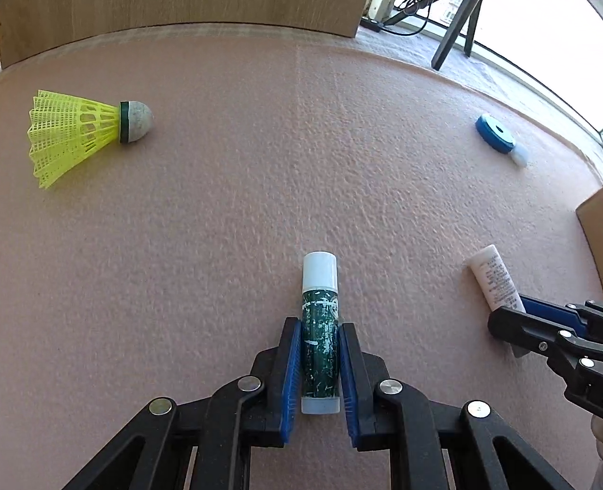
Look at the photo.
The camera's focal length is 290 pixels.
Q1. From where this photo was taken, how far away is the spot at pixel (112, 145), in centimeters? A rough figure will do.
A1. Roughly 16 cm from the viewpoint.

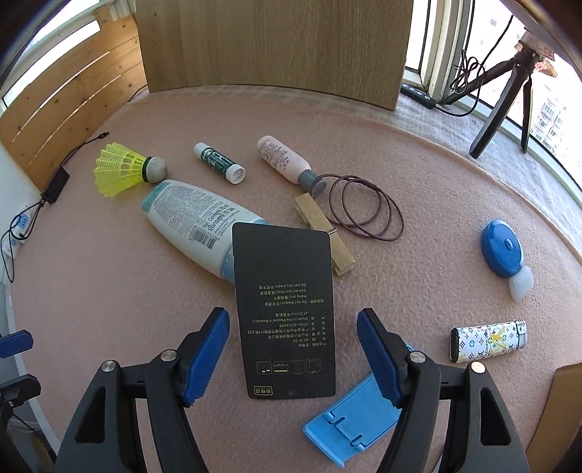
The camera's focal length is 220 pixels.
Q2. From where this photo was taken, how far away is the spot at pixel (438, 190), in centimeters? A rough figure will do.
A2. Roughly 16 cm from the viewpoint.

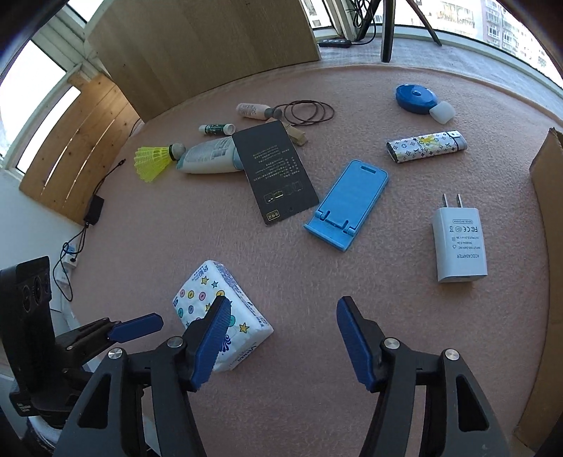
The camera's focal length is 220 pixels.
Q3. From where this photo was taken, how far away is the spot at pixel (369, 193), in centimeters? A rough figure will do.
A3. Roughly 16 cm from the viewpoint.

